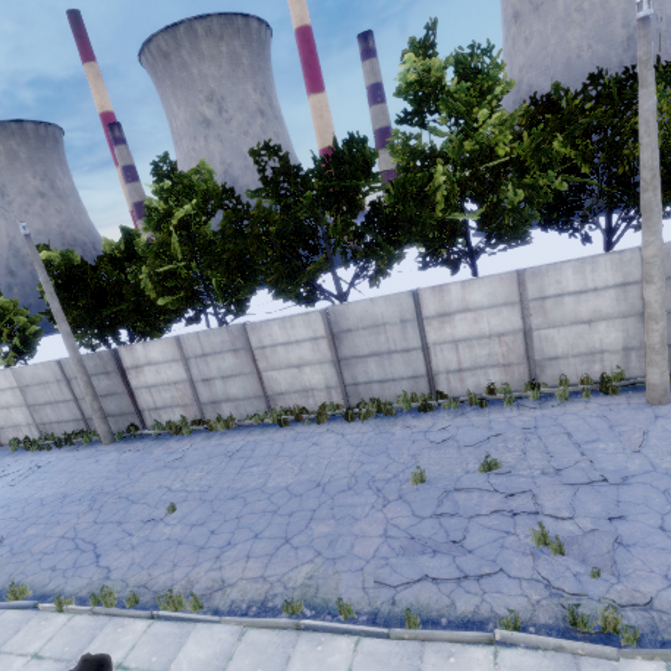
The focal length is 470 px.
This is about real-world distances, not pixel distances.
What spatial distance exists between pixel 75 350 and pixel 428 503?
1496 cm

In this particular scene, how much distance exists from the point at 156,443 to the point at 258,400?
14.4 feet

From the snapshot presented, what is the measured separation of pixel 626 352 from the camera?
1361 cm

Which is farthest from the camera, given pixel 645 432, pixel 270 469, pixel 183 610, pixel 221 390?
pixel 221 390

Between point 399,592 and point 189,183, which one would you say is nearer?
point 399,592

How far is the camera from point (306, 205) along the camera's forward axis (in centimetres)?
1940

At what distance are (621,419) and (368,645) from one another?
8.54 m

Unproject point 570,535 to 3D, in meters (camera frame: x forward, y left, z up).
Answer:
(8.09, -4.13, -3.55)

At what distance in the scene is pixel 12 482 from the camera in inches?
661

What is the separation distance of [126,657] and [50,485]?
34.7 ft

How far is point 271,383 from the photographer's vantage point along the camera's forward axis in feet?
55.6

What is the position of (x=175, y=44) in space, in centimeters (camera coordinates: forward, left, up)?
(8174, 2678, 4765)

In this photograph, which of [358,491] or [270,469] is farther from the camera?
[270,469]

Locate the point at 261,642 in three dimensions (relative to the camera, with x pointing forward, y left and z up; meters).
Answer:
(7.15, 1.21, -5.00)

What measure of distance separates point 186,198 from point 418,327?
446 inches

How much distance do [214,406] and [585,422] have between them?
498 inches

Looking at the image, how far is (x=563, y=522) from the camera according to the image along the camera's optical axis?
847 cm

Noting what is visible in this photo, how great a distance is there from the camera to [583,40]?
220ft

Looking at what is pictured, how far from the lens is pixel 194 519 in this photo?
37.4 feet

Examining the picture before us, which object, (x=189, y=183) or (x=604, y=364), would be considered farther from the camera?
(x=189, y=183)

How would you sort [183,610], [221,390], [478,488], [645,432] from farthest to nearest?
[221,390] → [645,432] → [478,488] → [183,610]

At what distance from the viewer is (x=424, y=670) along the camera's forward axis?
20.1 ft

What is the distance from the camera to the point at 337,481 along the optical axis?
1172 cm
